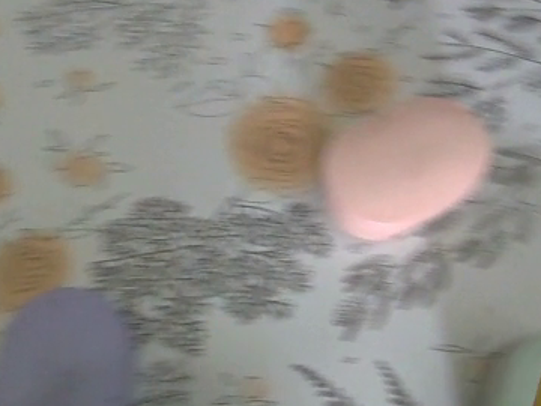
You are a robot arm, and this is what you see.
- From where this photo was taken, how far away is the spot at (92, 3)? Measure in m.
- The camera is 0.253 m from the spot at (92, 3).
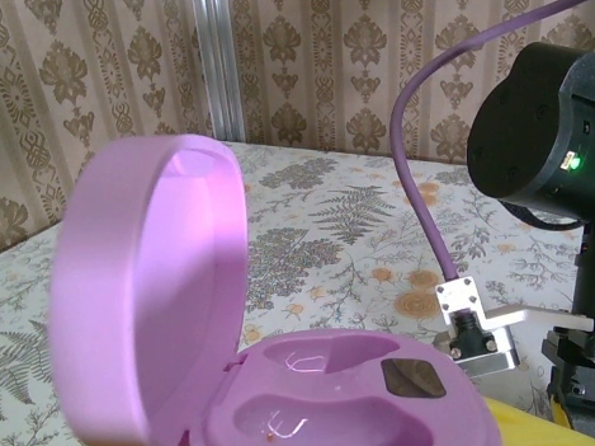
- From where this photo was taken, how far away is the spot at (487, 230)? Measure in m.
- The camera is 0.523 m from the spot at (487, 230).
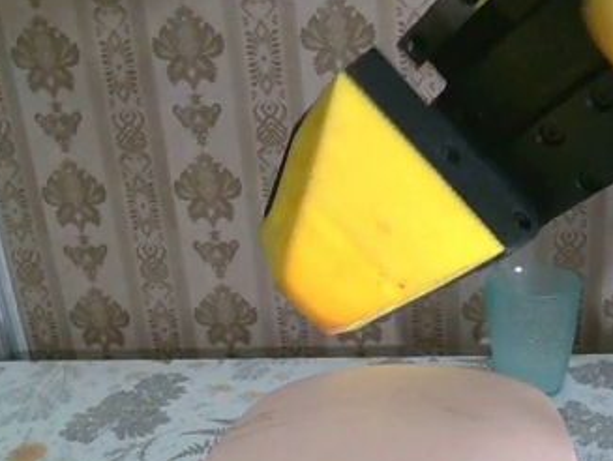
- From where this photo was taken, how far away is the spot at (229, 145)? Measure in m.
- The camera is 0.730 m from the spot at (229, 145).
